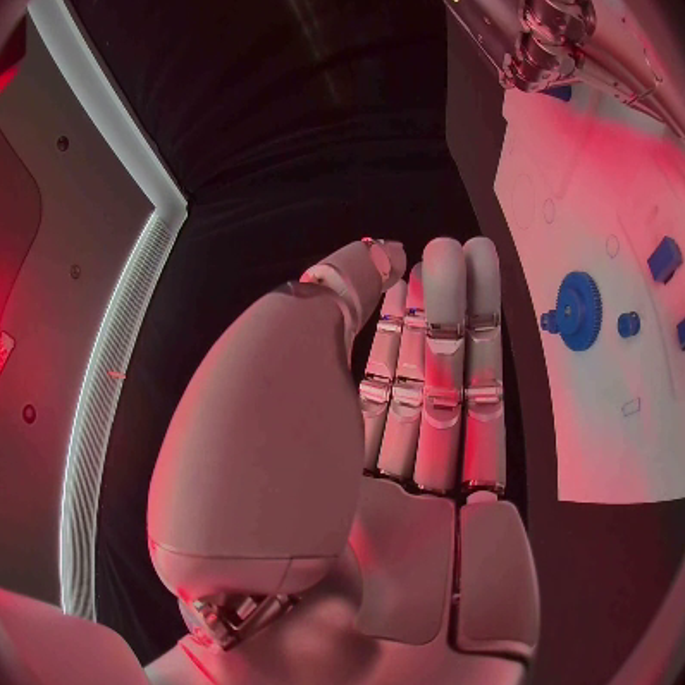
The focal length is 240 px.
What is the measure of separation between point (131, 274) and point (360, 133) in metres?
1.683

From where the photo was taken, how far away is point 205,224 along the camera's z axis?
53.15 inches

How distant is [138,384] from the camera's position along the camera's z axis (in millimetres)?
1126

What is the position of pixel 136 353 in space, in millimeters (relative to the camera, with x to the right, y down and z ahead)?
(-1411, 69, 1218)

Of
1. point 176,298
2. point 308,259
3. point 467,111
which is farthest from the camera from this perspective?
point 176,298

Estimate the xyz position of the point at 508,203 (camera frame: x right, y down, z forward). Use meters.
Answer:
(0.273, -0.178, 0.298)

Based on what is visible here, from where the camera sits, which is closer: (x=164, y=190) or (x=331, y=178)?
(x=331, y=178)

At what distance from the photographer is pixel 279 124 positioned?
1.090 m

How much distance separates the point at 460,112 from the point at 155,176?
205.2 centimetres

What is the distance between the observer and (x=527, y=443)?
28.3 centimetres

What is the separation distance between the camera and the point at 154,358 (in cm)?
113.9

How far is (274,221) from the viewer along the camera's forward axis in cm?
108.9

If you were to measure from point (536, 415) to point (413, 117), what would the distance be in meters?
1.163

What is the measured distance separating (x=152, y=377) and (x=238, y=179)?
3.897ft

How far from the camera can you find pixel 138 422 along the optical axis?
104.4cm

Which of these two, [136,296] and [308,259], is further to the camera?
[136,296]

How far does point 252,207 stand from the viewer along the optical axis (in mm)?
1201

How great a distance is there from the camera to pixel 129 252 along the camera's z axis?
119.7cm

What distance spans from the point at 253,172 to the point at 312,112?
1.688ft

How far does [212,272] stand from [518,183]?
4.415ft

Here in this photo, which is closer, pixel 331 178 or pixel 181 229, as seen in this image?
pixel 331 178

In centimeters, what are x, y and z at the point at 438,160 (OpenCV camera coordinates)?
(44.1, -65.5, 88.5)

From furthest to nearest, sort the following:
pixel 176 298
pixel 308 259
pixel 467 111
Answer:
pixel 176 298
pixel 308 259
pixel 467 111
